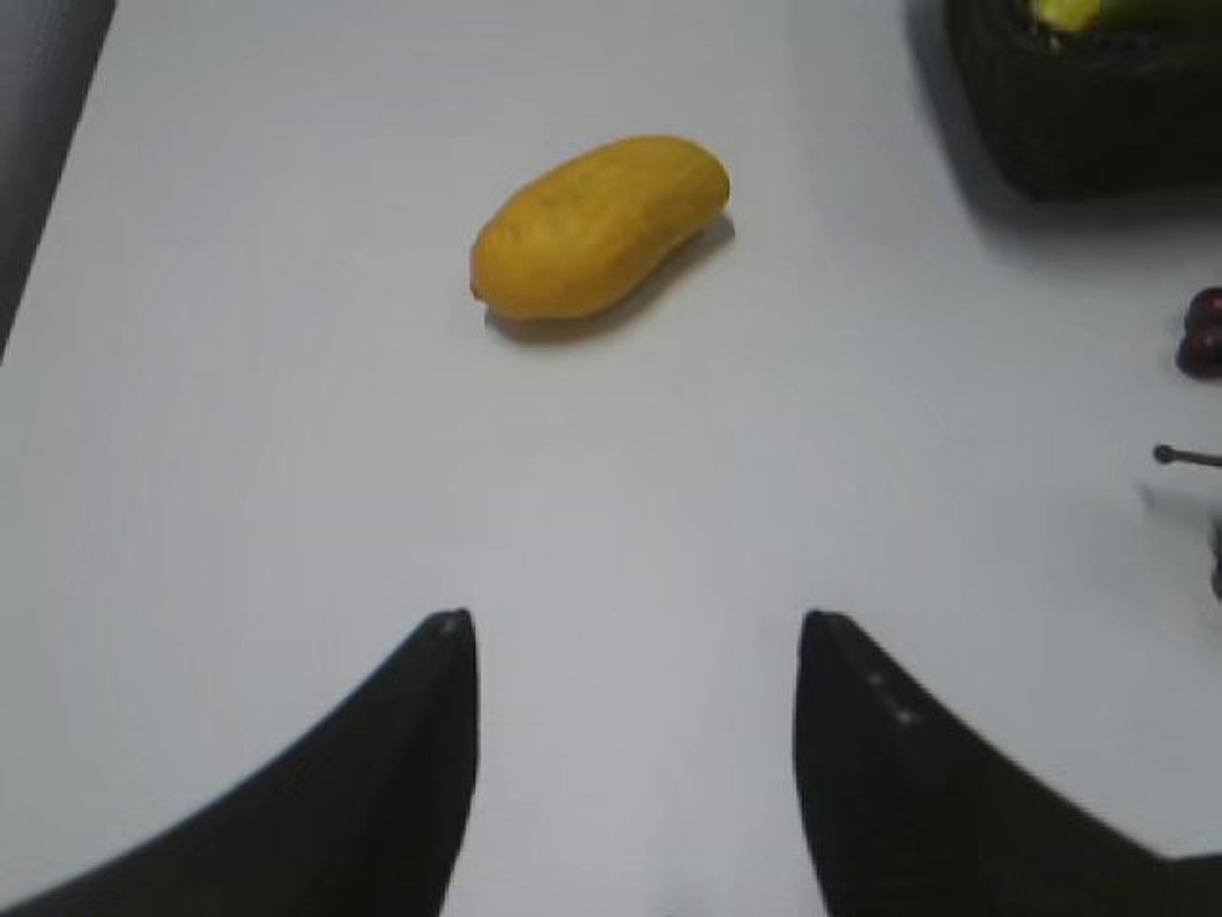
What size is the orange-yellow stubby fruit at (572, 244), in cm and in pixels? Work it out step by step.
Actual size ≈ 10.8 cm
Endpoints: (487, 305), (705, 149)
Apparent size = √((705 − 487)² + (305 − 149)²) = 268 px
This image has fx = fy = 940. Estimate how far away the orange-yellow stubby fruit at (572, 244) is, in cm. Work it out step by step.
Depth = focal length × actual size / apparent size = 940 × 10.8 / 268 = 37.9 cm
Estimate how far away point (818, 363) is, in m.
0.381
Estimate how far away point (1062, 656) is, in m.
0.314
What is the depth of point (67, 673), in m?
0.339
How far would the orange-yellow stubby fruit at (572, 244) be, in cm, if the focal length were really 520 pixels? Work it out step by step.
Depth = focal length × actual size / apparent size = 520 × 10.8 / 268 = 21.0 cm
